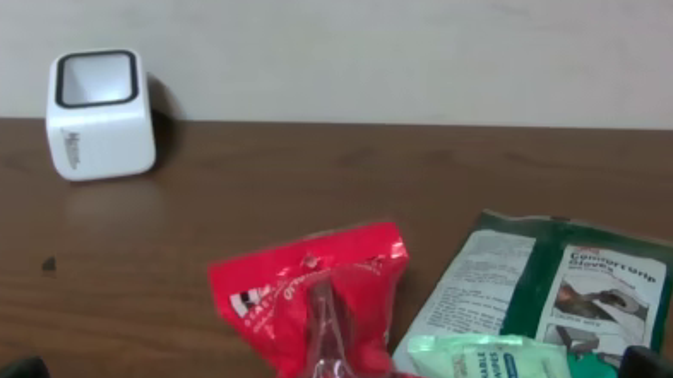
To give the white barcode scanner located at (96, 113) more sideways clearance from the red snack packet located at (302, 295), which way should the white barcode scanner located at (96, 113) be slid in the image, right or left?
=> Left
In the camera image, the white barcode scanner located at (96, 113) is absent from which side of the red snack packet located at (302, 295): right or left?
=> Right
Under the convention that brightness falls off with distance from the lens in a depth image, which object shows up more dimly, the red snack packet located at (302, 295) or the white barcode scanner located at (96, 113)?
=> The white barcode scanner
